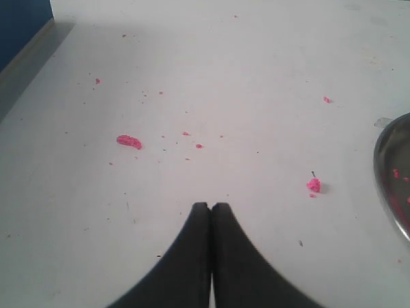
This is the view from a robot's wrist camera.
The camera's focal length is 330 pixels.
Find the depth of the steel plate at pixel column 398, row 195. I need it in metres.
I'd estimate 0.298m.

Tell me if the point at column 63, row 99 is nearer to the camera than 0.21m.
no

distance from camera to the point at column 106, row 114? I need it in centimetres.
It's about 34.7cm away.

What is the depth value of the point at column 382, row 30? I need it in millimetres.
About 554mm from the camera.

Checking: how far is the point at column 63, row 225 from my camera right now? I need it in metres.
It's 0.254m away.

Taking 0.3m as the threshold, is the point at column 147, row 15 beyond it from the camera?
yes

